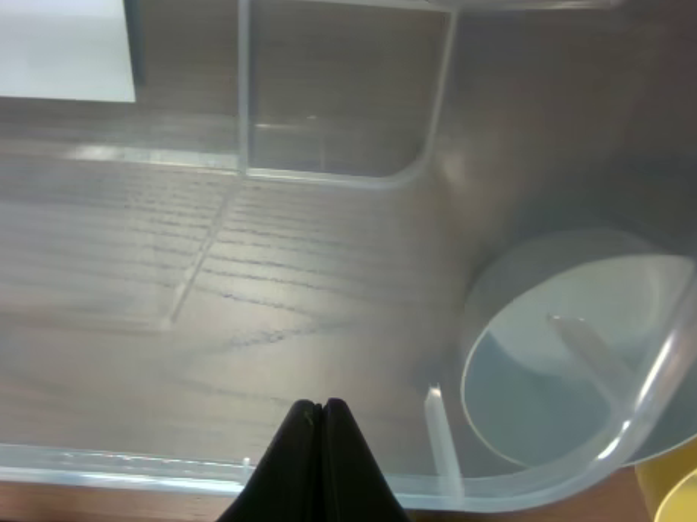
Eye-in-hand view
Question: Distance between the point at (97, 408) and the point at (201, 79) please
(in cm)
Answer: 19.6 cm.

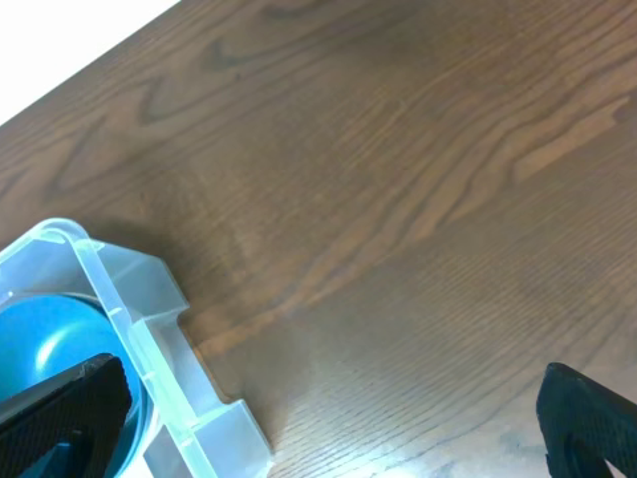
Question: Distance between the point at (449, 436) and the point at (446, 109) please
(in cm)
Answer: 29.6 cm.

